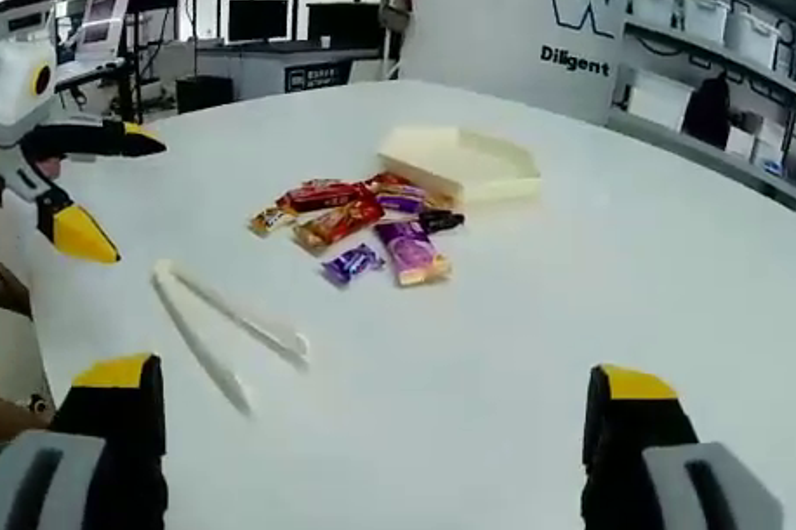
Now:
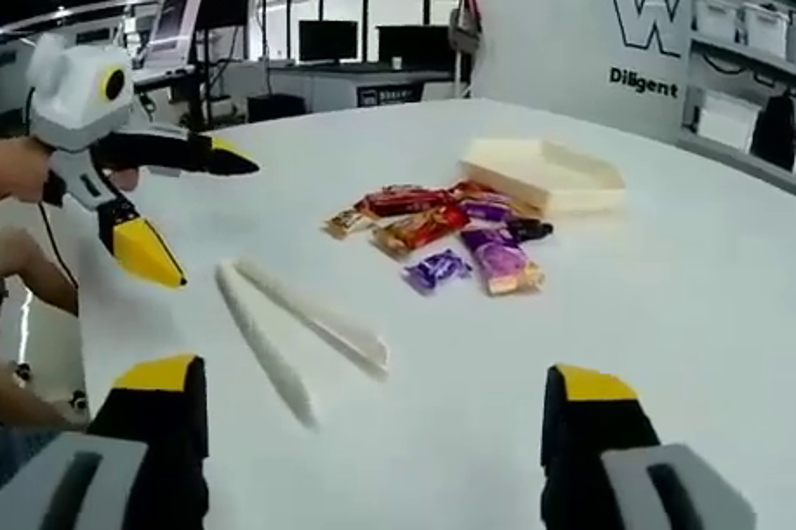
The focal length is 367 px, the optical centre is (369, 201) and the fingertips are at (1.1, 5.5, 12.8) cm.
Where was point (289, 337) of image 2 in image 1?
[220, 335]
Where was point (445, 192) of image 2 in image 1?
[363, 184]
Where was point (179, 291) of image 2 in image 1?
[114, 269]
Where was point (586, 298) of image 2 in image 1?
[494, 286]
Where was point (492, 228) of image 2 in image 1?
[404, 221]
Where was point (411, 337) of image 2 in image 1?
[328, 331]
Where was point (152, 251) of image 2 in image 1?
[89, 235]
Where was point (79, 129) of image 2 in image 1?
[12, 125]
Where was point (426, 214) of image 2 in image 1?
[343, 209]
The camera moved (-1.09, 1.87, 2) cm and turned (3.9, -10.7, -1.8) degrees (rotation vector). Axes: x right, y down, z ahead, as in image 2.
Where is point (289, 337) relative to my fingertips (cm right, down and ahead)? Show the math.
Match in image 1: (220, 335)
Lens distortion: too large to triangulate
Depth ~ 18.6 cm
Right of the camera ~ -4.3 cm
Down from the camera ~ 7.4 cm
Offset = (right, down, depth) - fingertips = (-4.3, 7.4, 18.6) - (1.1, 5.5, 12.8) = (-5.4, 1.9, 5.8) cm
Between the fingers? no
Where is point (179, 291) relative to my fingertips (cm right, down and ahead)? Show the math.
Match in image 1: (114, 269)
Lens distortion: too large to triangulate
Depth ~ 21.6 cm
Right of the camera ~ -12.6 cm
Down from the camera ~ 6.0 cm
Offset = (right, down, depth) - fingertips = (-12.6, 6.0, 21.6) - (1.1, 5.5, 12.8) = (-13.7, 0.5, 8.8) cm
Between the fingers? no
